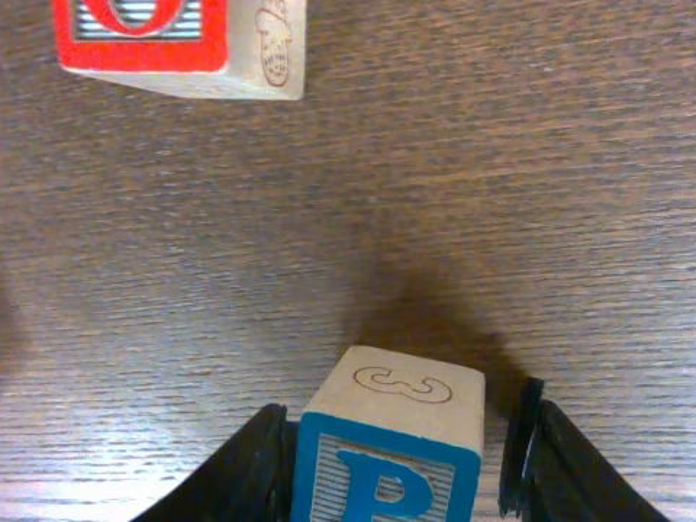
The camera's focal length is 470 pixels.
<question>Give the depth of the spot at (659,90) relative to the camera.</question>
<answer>3.2 inches</answer>
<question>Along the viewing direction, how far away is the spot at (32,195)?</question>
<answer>4.9 inches</answer>
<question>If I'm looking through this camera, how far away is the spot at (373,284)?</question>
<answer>4.1 inches</answer>
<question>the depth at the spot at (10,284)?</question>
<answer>5.2 inches</answer>
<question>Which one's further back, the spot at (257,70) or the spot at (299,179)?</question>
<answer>the spot at (299,179)</answer>
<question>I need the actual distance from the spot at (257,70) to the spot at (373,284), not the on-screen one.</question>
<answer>1.9 inches</answer>
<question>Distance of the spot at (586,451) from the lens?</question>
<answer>2.7 inches</answer>
